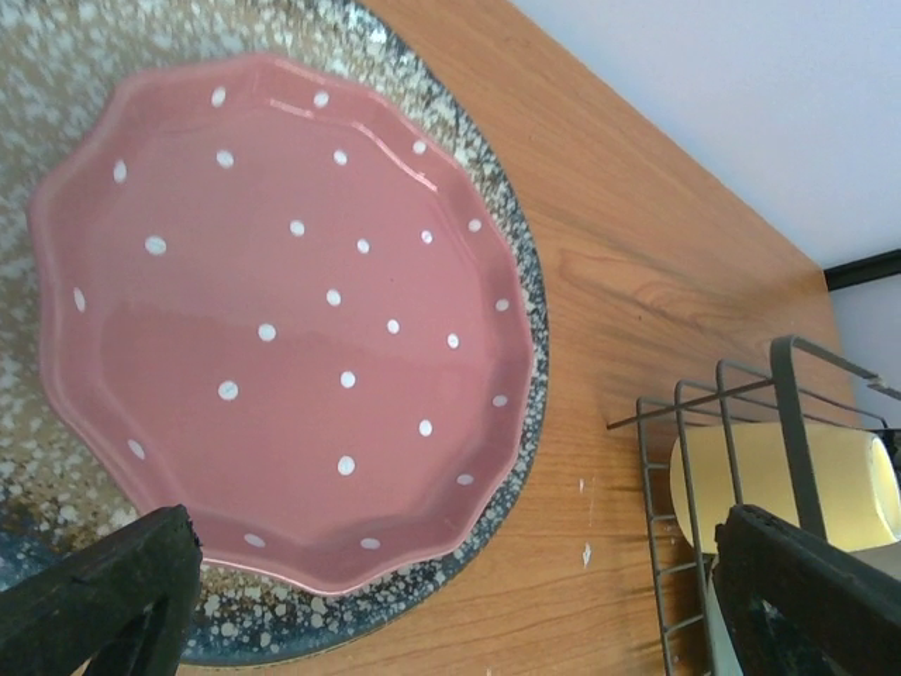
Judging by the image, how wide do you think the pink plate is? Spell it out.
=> one hundred eighty-four millimetres
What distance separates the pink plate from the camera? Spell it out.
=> one hundred ninety-seven millimetres
